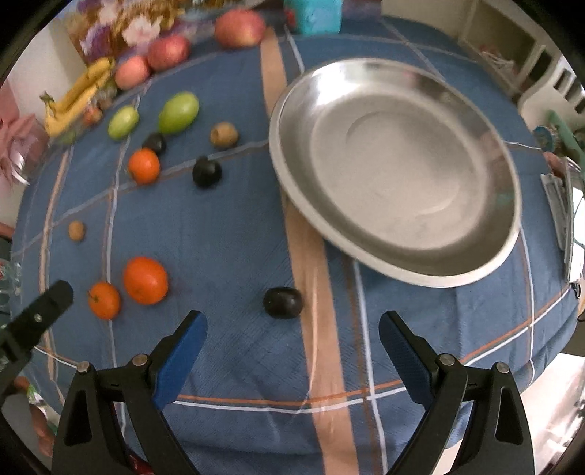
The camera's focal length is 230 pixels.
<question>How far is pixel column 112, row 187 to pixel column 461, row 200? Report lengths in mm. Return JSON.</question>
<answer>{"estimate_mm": 376}</answer>
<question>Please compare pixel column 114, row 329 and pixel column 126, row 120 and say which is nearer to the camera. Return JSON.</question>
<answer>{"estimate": "pixel column 114, row 329"}</answer>
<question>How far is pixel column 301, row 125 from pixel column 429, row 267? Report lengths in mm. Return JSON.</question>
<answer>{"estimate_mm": 153}</answer>
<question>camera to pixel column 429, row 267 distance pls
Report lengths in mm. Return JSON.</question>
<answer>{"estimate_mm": 136}</answer>
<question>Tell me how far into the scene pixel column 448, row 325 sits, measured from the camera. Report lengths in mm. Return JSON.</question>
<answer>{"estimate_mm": 139}</answer>
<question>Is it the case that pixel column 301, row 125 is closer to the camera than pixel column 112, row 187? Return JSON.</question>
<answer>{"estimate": true}</answer>
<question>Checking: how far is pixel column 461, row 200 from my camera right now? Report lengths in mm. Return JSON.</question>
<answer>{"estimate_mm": 158}</answer>
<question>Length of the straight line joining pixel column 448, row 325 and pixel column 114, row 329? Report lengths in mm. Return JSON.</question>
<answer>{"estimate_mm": 305}</answer>
